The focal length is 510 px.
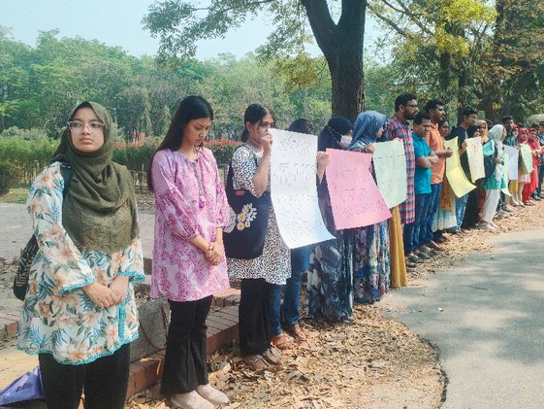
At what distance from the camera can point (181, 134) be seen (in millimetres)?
2799

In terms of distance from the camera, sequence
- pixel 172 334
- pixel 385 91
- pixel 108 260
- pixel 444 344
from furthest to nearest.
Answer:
1. pixel 385 91
2. pixel 444 344
3. pixel 172 334
4. pixel 108 260

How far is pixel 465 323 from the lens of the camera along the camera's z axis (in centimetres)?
416

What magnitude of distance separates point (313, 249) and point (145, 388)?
184 centimetres

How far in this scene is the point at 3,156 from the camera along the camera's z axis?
21566mm

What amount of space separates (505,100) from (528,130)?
18.3 feet

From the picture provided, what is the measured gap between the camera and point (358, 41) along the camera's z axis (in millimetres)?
8020

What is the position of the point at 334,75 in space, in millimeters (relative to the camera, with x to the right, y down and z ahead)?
(983, -2042, 8133)

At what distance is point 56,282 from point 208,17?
8912 millimetres

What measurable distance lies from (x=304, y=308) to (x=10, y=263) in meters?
3.91

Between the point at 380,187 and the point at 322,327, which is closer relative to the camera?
the point at 322,327

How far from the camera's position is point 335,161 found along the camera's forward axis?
4.25 metres

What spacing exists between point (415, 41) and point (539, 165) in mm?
4840

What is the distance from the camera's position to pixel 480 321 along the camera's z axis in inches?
165

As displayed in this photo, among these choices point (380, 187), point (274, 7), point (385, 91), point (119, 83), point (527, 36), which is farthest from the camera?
point (119, 83)

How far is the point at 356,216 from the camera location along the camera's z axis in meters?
4.37

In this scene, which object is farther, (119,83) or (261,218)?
(119,83)

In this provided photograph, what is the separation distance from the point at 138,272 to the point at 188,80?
47.9m

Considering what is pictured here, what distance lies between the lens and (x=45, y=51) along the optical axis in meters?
68.4

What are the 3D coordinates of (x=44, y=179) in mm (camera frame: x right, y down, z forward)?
(-945, -105, 2141)

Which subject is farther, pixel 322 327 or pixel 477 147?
pixel 477 147

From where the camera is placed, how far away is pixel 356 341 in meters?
3.90

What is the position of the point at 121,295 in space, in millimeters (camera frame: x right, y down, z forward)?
(-663, 402, 2275)
